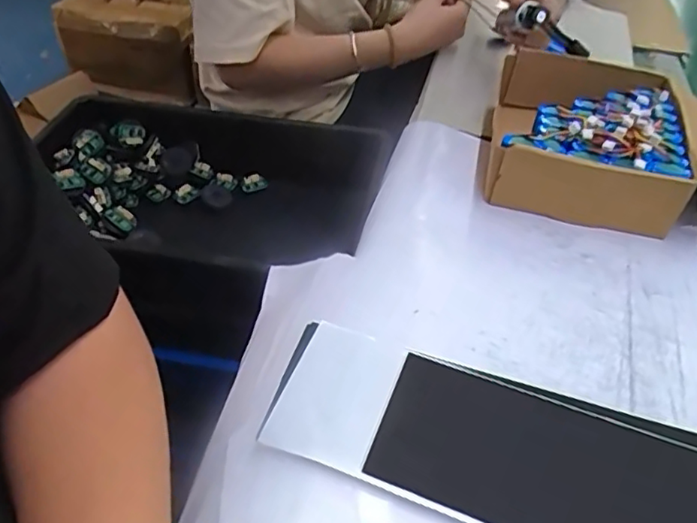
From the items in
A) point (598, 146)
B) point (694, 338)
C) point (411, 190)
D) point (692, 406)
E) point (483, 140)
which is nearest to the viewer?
point (692, 406)

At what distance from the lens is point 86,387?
1.069ft

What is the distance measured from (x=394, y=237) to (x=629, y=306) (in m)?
0.205

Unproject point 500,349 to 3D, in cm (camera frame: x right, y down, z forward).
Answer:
(11.5, 6.6, 45.0)

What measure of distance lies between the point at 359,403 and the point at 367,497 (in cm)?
6.0

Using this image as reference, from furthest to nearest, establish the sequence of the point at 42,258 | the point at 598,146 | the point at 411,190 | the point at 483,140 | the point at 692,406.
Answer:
the point at 483,140, the point at 411,190, the point at 598,146, the point at 692,406, the point at 42,258

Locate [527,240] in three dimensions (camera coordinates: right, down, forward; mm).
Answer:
(166, -20, 550)

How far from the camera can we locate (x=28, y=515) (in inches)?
11.74

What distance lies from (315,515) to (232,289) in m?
0.246

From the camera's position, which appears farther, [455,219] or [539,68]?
[539,68]

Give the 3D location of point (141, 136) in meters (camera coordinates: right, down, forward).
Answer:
(-0.260, -0.157, 0.746)

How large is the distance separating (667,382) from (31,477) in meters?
0.420

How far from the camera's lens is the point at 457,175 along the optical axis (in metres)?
0.618

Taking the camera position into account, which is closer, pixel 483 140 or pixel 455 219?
pixel 455 219

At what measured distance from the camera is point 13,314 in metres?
0.295

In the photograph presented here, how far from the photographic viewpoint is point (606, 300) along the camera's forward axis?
49.6cm

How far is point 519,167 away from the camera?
54.8 cm

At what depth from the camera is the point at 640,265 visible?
1.714 feet

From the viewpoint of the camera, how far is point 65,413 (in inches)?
12.50

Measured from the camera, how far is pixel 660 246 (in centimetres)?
55.8

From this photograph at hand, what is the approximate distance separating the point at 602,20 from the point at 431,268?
70.0 centimetres

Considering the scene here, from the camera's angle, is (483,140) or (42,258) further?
(483,140)

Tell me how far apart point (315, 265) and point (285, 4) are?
0.397 metres
